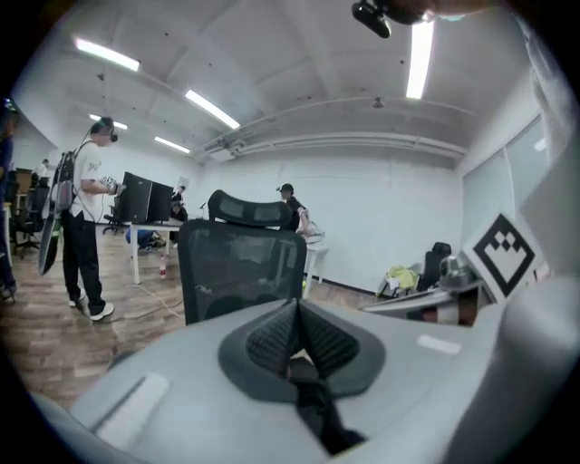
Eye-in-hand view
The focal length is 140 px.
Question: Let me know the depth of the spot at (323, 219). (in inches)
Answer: 107.2 in

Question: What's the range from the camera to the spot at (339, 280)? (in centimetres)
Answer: 248.6 cm

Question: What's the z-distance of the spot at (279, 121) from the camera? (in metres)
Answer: 2.861 m

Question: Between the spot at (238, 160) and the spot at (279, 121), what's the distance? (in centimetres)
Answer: 191.9 cm

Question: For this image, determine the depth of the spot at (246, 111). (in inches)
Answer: 105.0 in

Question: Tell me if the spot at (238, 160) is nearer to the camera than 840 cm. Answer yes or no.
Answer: yes

